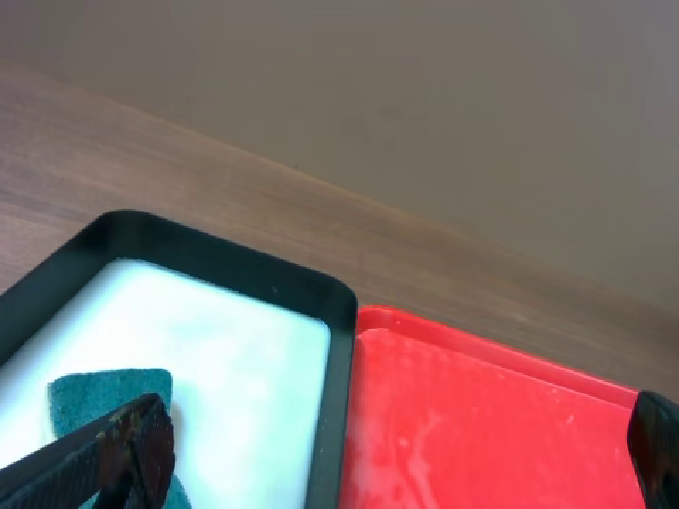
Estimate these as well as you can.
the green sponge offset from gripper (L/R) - left: 15 cm
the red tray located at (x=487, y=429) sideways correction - right: 7 cm
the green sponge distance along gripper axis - 10 cm
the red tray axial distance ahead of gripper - 19 cm
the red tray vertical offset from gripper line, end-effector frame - down: 20 cm
